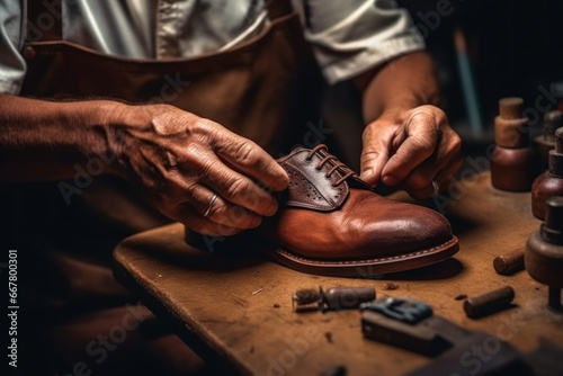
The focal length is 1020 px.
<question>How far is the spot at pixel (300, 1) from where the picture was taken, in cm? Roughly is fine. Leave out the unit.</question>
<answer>144</answer>
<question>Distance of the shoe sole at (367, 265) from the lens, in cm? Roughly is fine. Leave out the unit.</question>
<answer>101</answer>
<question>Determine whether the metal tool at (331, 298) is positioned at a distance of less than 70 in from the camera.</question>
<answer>yes</answer>
